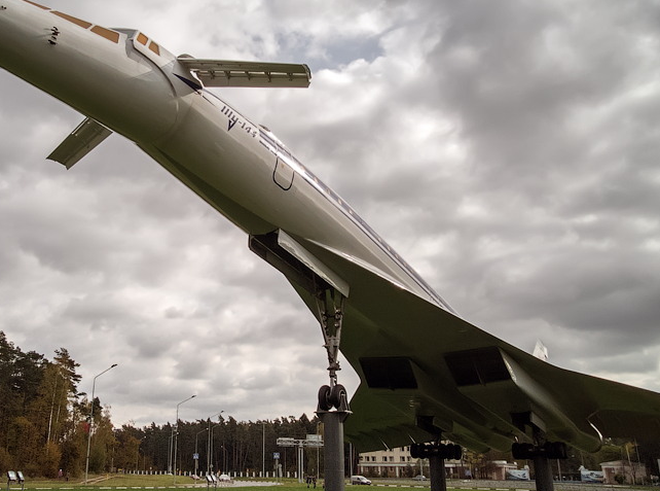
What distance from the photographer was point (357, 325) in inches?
596

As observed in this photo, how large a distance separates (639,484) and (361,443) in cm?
6345

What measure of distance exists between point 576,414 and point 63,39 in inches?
635

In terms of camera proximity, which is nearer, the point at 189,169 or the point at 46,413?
the point at 189,169

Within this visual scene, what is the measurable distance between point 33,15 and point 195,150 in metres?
3.43

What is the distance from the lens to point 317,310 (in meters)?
13.6

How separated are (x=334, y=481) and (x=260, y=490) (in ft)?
63.1

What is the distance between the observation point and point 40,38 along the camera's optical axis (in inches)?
319

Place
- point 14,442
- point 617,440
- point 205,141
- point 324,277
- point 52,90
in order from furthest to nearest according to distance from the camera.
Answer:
point 14,442 → point 617,440 → point 324,277 → point 205,141 → point 52,90

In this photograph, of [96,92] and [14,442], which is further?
[14,442]

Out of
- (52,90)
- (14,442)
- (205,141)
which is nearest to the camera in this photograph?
(52,90)

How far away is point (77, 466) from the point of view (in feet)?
172

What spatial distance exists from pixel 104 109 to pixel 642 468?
306ft

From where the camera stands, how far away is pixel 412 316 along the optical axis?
47.5ft

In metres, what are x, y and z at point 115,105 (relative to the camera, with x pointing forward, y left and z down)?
(9.26, 3.30, -2.15)

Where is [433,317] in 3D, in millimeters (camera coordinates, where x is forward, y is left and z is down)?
(14512, -2158, 1568)

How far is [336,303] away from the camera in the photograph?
43.8 ft

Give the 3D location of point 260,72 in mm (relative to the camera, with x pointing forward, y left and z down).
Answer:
(10989, 1273, -3039)

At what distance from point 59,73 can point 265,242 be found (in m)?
5.58

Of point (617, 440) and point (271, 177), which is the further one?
point (617, 440)

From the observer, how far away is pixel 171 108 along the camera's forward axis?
9.96 meters

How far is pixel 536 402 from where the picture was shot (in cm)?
1669

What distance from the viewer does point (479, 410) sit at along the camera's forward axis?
1802 cm
